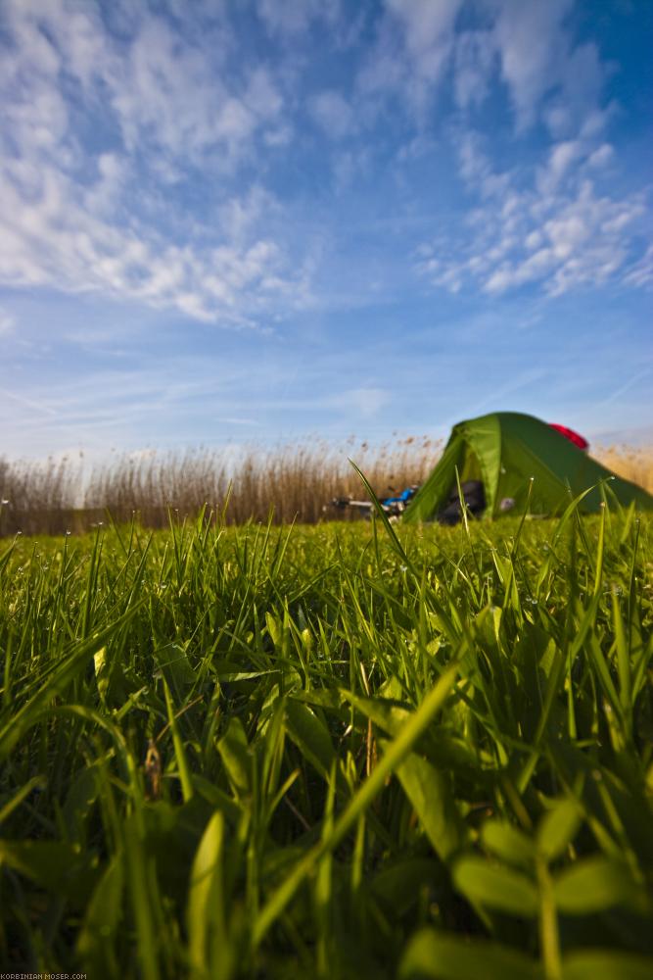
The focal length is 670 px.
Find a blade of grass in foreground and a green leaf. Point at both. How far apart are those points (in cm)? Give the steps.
Blade of grass in foreground: at (358, 801), depth ≈ 18.7 cm
Green leaf: at (206, 895), depth ≈ 20.6 cm
Difference across the image ≈ 5.9 cm
Depth difference = 20.6 - 18.7 = 1.9 cm
Distance = sqrt(difference across the image^2 + depth difference^2) = sqrt(5.9^2 + 1.9^2) = 6.2 cm
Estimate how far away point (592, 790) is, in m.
0.255
